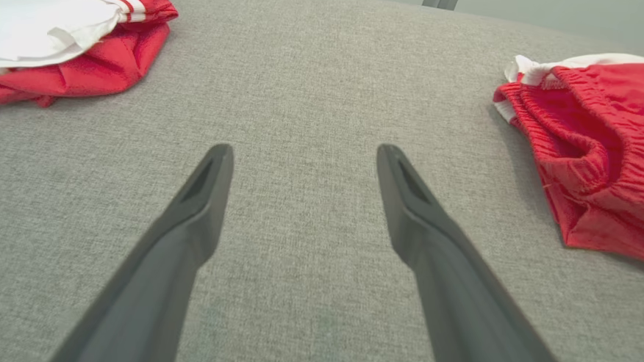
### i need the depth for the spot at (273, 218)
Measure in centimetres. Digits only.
18.3

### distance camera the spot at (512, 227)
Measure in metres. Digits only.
0.199

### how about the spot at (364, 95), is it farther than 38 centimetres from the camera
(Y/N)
N

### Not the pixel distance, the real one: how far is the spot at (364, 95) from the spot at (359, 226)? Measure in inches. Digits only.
4.2

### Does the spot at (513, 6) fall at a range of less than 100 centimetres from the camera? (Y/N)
Y

